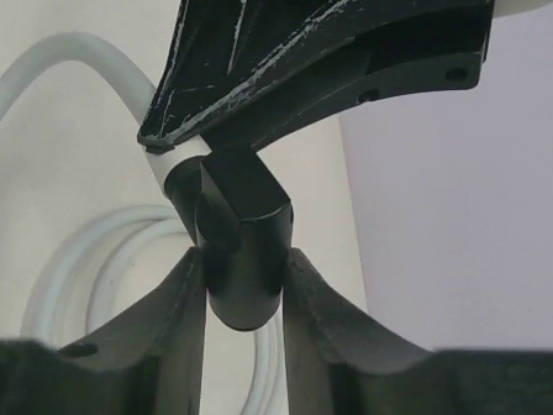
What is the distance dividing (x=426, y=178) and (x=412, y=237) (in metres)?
0.092

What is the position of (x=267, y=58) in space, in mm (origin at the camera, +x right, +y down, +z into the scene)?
(-3, -48, 156)

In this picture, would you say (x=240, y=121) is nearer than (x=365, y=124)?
Yes

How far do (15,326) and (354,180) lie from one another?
60.6 centimetres

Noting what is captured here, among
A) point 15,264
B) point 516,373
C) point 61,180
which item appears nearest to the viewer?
point 516,373

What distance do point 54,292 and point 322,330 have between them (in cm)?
30.6

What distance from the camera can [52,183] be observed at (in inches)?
14.48

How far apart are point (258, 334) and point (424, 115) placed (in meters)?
0.457

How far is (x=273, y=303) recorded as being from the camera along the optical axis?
138mm

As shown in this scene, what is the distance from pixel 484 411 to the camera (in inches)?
1.27

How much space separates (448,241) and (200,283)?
62.7cm

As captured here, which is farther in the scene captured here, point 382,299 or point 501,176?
point 382,299

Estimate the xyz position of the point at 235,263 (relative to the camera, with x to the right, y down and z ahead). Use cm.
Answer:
(-1.0, 1.4, 11.9)

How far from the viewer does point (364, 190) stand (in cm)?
80.3

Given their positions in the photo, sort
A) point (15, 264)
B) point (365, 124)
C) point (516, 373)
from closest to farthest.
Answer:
point (516, 373), point (15, 264), point (365, 124)

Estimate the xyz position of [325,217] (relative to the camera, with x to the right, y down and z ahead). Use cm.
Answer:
(7.1, 1.5, 71.6)

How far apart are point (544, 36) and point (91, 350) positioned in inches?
30.37

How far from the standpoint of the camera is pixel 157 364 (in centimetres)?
6.8

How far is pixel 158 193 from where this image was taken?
457 mm

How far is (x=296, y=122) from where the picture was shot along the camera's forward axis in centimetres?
18.4

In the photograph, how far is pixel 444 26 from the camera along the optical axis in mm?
175

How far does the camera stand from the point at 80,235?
14.56 inches

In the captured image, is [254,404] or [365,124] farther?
[365,124]
